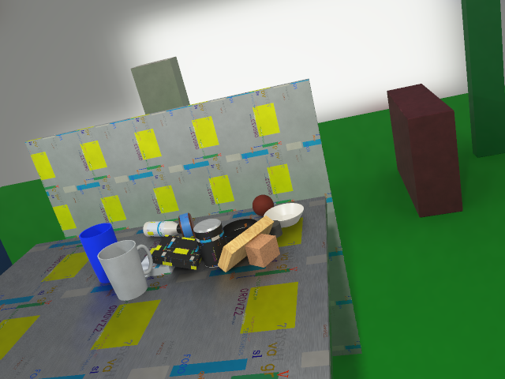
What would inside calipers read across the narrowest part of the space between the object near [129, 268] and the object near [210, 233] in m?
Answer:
0.123
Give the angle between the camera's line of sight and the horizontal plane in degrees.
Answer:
20
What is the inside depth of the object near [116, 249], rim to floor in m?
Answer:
0.121
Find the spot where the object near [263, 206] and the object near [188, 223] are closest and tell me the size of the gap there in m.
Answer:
0.187
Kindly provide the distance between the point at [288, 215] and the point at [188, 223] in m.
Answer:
0.299
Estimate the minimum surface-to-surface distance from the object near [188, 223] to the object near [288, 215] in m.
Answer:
0.209
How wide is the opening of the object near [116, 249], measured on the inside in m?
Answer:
0.090
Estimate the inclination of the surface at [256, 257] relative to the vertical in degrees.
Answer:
0
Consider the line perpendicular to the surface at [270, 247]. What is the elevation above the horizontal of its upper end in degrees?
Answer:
1
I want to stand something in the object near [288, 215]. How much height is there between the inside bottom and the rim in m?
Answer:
0.028
